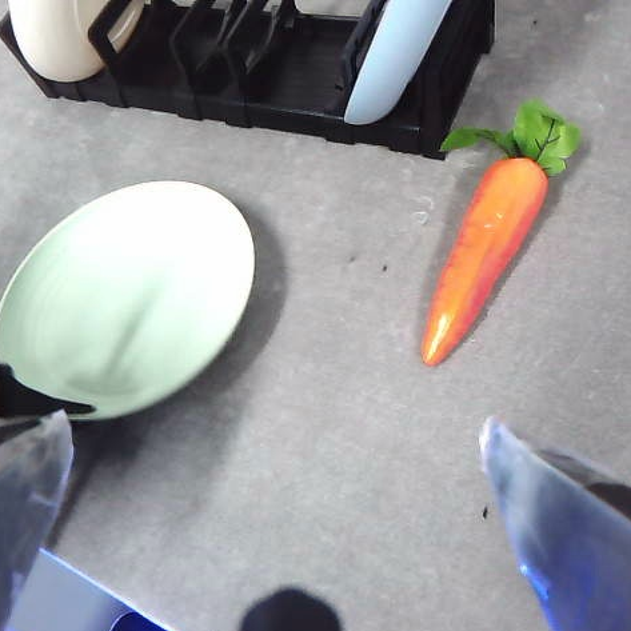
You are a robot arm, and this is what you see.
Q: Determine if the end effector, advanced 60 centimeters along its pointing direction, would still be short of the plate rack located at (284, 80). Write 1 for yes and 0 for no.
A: 0
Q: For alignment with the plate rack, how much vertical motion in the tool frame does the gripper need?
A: 7.5 centimeters up.
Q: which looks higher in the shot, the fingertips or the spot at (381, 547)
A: The fingertips.
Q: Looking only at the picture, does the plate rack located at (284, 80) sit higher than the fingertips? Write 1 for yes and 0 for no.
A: 1.
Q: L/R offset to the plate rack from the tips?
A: 0.4 centimeters right.
